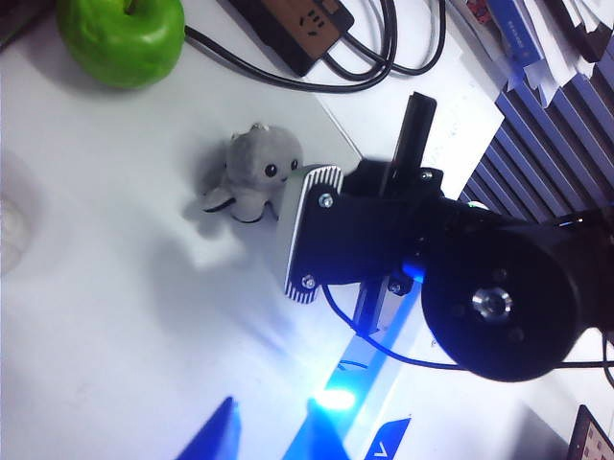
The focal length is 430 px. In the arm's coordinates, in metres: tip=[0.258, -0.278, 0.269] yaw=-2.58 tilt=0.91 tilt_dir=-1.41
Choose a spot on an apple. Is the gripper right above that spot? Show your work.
Apple: at (127, 42)
Going straight down, the gripper lands at: (139, 377)
Error right in the picture ≈ -0.044 m
Error up in the picture ≈ 0.202 m
Picture right, in the arm's axes = (cos(yaw), sin(yaw)) = (cos(-2.58), sin(-2.58)) = (-0.846, -0.533)
Picture up, in the arm's axes = (-sin(yaw), cos(yaw)) = (0.533, -0.846)
Move = error right × picture right + error up × picture up = -0.044 × (-0.846, -0.533) + 0.202 × (0.533, -0.846) = (0.145, -0.147) m
Goal = tip + move = (0.258, -0.278) + (0.145, -0.147) = (0.403, -0.425) m
Distance to move = √(0.145² + (-0.147)²) = 0.206 m
Lined up (within 0.02 m)? 0.206 ≥ 0.02, so no
